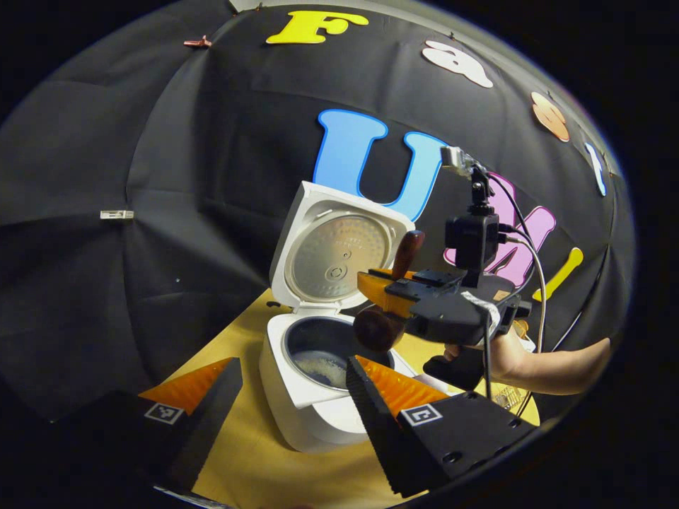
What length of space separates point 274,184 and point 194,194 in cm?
23.9

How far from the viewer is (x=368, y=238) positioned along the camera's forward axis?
40.2 cm

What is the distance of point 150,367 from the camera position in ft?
1.60

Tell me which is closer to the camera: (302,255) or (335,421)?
(335,421)

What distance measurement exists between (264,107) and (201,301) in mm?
704

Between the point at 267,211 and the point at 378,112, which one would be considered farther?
the point at 267,211

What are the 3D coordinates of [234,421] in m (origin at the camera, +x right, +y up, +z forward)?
(-0.152, -0.312, 0.242)

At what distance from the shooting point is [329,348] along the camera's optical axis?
0.46 meters

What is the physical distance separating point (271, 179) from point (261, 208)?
96 millimetres

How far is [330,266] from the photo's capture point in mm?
405

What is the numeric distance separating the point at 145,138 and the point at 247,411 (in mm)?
766

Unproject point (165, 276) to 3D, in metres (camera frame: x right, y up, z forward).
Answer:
(-0.522, -0.075, 0.538)

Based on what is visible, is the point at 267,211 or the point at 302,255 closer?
the point at 302,255

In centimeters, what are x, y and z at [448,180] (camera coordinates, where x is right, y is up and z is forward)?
(28.0, 20.6, 49.7)

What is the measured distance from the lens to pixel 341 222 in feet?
1.16

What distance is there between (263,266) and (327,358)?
0.38 m

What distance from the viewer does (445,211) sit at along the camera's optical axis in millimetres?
535

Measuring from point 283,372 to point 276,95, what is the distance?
0.66m

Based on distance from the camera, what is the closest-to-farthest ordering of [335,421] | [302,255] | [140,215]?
1. [335,421]
2. [302,255]
3. [140,215]

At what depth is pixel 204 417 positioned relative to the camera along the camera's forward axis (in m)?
0.06

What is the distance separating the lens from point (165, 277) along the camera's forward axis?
0.54 meters

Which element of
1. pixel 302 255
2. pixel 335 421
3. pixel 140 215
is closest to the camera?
pixel 335 421

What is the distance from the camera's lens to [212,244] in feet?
1.98
